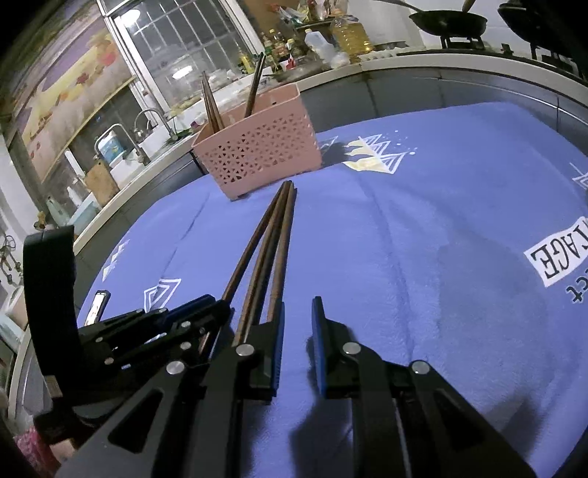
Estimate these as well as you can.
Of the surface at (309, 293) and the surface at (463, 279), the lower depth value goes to the surface at (463, 279).
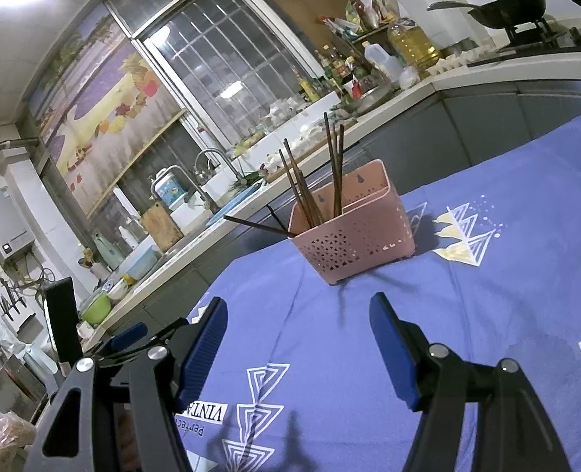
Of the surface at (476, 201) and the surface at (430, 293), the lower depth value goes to the surface at (430, 293).
